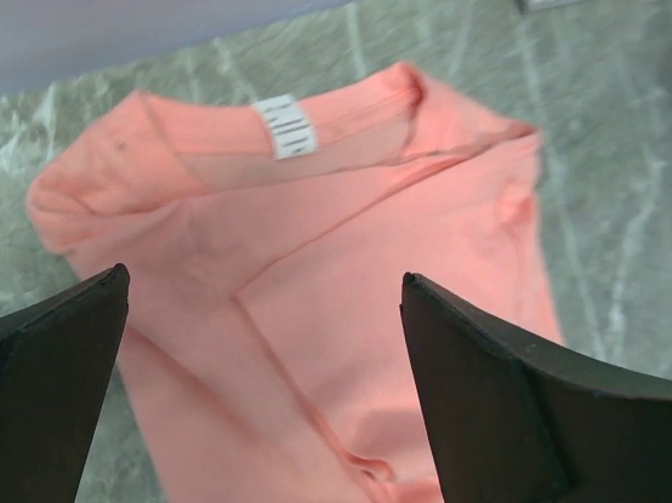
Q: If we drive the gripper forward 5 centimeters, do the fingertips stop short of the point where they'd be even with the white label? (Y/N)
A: Y
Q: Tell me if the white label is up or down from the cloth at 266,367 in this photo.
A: up
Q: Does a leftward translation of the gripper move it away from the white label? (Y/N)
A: Y
